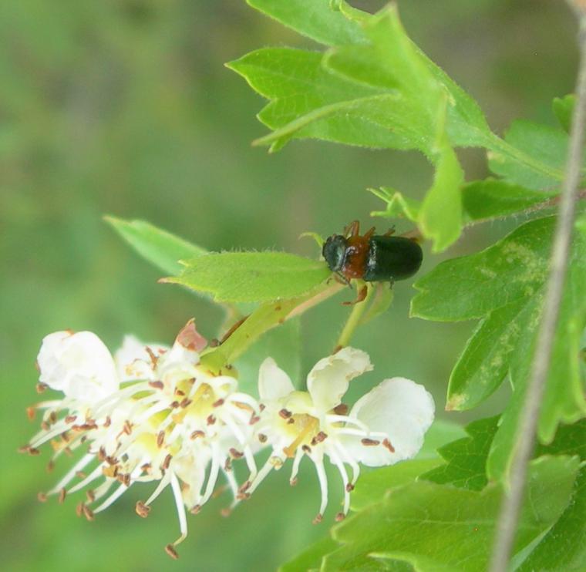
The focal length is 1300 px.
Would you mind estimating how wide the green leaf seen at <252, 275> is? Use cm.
0.3 cm
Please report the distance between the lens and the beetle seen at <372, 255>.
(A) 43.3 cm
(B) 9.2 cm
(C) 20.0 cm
(B) 9.2 cm
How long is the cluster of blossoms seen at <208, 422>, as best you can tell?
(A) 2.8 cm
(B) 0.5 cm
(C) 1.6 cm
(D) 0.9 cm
(A) 2.8 cm
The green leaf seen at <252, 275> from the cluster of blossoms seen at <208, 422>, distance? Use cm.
1.1 cm
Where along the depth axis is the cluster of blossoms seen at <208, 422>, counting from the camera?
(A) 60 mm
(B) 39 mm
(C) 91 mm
(C) 91 mm
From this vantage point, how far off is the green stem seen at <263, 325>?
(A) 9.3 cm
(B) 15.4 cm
(A) 9.3 cm
